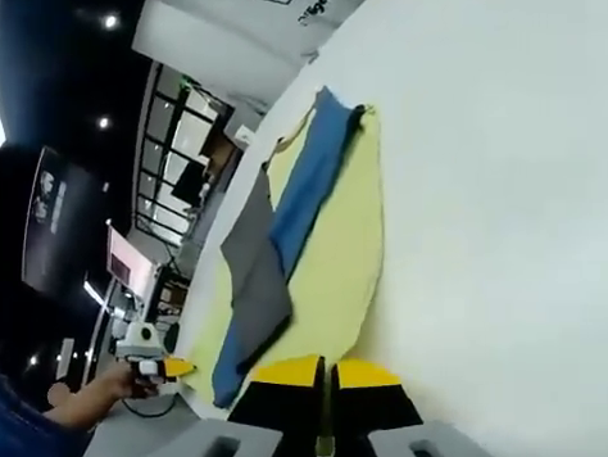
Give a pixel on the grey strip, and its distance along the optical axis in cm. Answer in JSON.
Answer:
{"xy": [257, 277], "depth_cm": 27.2}

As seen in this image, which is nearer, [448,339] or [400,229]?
[448,339]

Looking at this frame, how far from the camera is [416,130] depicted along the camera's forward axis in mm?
165

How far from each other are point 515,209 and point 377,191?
96mm

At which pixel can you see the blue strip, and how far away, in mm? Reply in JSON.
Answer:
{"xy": [300, 194], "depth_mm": 275}

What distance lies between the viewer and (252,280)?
28.2 cm

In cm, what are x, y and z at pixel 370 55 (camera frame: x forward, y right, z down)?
(33.2, 9.5, -25.6)

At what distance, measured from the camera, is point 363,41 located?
0.407 meters

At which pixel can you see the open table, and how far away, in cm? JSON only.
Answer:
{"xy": [532, 194], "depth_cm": 7.8}

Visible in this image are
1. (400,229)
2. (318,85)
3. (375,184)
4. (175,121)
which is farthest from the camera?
(175,121)

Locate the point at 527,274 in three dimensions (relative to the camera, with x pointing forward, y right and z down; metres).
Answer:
(0.070, 0.078, 0.016)

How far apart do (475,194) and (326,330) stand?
11.1cm

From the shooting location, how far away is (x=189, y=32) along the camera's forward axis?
2.088 metres

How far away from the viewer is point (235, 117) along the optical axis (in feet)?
8.149

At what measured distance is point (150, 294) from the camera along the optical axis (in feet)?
2.716

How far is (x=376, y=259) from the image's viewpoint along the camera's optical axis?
145 mm

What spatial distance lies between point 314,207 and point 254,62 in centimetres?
274.2

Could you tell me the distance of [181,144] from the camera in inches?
170.35

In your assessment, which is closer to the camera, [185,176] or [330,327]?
[330,327]

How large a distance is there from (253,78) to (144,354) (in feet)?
9.098
